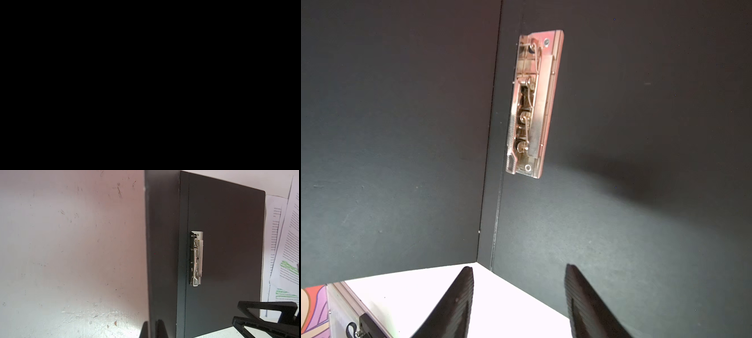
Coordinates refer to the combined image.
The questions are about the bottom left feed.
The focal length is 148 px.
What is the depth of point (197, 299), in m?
0.303
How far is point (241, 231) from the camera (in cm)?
34.3
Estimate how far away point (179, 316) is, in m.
0.288
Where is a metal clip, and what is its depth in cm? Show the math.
Pixel: (196, 258)
Edges: (195, 286), (196, 231)
Apparent size = sqrt((196 - 195)^2 + (286 - 231)^2) = 55 px
Real size ≈ 10.3 cm
Distance from the camera = focal length * real size / apparent size = 148 * 10.3 / 55 = 27.7 cm
